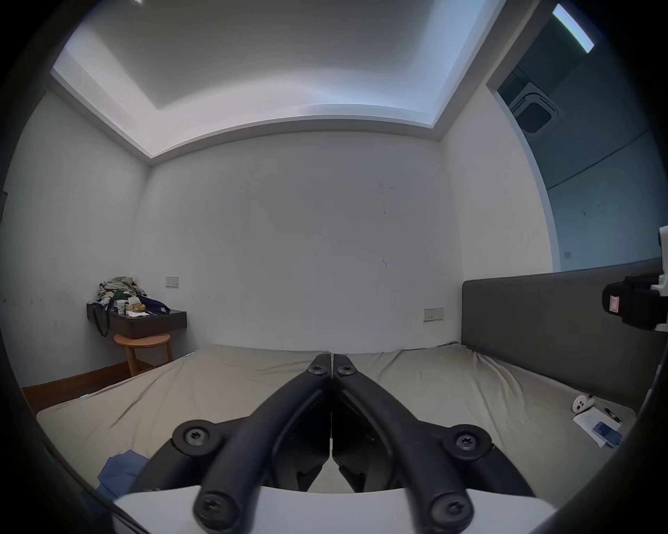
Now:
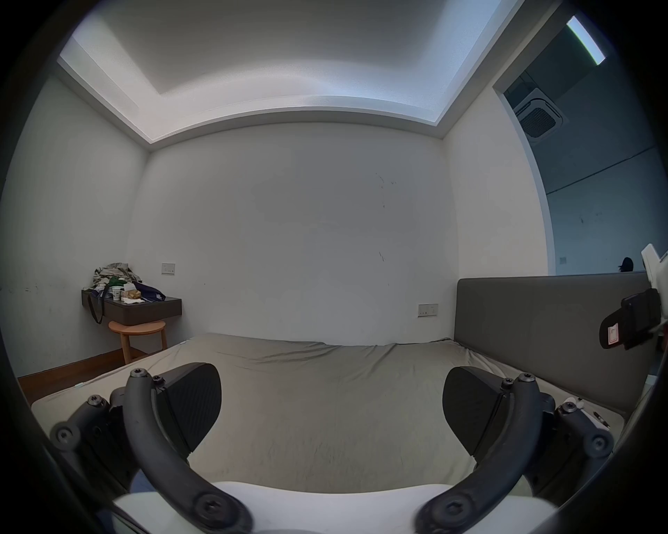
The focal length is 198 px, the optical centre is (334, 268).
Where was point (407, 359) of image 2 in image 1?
[414, 365]
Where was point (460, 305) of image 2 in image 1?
[466, 308]
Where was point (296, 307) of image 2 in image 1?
[300, 317]
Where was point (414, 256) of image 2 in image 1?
[417, 260]
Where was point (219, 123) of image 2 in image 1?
[217, 136]
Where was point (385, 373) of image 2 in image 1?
[392, 380]
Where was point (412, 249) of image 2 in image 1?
[415, 253]
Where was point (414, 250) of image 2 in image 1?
[416, 254]
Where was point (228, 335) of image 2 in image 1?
[234, 346]
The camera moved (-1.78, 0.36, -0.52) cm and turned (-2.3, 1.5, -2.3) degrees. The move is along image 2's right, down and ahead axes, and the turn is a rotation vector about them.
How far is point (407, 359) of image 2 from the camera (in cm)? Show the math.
Match in image 1: (414, 365)
Lens distortion: too large to triangulate
Depth ≈ 107.0 cm
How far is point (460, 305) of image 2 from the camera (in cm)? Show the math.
Match in image 1: (466, 308)
Lens distortion: too large to triangulate
Depth ≈ 130.6 cm
